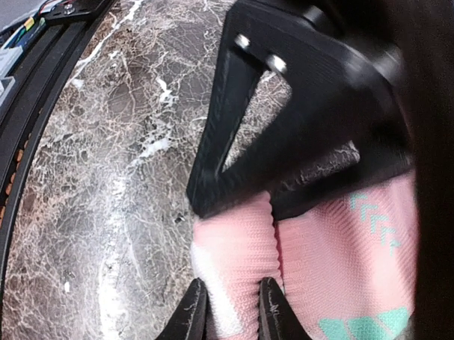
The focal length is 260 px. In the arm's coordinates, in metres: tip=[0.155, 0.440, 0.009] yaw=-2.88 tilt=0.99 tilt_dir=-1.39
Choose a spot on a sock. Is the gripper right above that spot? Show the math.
Sock: at (344, 258)
Spot straight below the gripper: (233, 290)
Error right in the image ≈ 0.053 m
Error up in the image ≈ 0.013 m
Image right, in the arm's axes = (cos(yaw), sin(yaw)) = (cos(-2.88), sin(-2.88)) = (-0.966, -0.259)
Image up, in the arm's axes = (-sin(yaw), cos(yaw)) = (0.259, -0.966)
Move = error right * image right + error up * image up = 0.053 * (-0.966, -0.259) + 0.013 * (0.259, -0.966) = (-0.048, -0.026) m
Goal = tip + move = (0.155, 0.440) + (-0.048, -0.026) = (0.107, 0.414) m
Distance to move = sqrt((-0.048)^2 + (-0.026)^2) = 0.055 m
Lined up (within 0.02 m)? 0.055 >= 0.02, so no
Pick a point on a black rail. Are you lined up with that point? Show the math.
Black rail: at (30, 108)
Spot straight below the gripper: (233, 290)
Error right in the image ≈ -0.151 m
Error up in the image ≈ 0.107 m
Image right, in the arm's axes = (cos(yaw), sin(yaw)) = (cos(-2.88), sin(-2.88)) = (-0.966, -0.259)
Image up, in the arm's axes = (-sin(yaw), cos(yaw)) = (0.259, -0.966)
Move = error right * image right + error up * image up = -0.151 * (-0.966, -0.259) + 0.107 * (0.259, -0.966) = (0.174, -0.064) m
Goal = tip + move = (0.155, 0.440) + (0.174, -0.064) = (0.329, 0.376) m
Distance to move = sqrt(0.174^2 + (-0.064)^2) = 0.185 m
Lined up (within 0.02 m)? 0.185 >= 0.02, so no
